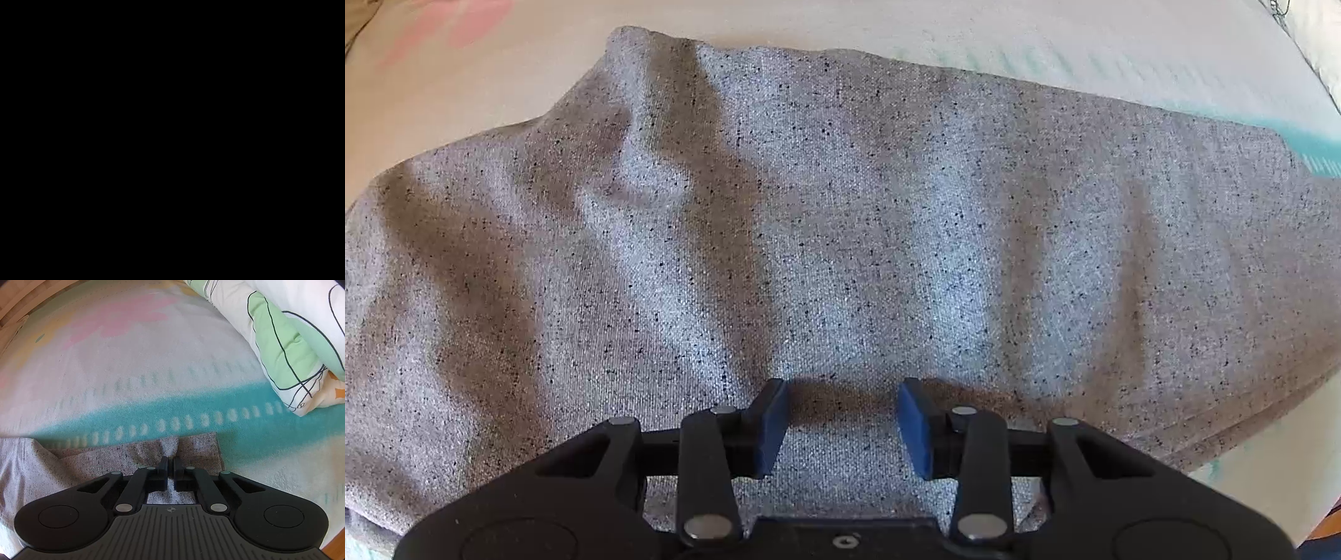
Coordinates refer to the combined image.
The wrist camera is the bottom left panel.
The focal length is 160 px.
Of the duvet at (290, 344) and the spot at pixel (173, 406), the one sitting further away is the spot at pixel (173, 406).
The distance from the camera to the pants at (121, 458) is seventeen centimetres.
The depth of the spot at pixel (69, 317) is forty-four centimetres.
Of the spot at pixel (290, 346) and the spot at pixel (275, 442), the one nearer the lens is the spot at pixel (290, 346).
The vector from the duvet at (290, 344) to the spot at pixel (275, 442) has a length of thirteen centimetres.
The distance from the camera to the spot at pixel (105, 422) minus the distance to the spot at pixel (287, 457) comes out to five centimetres.
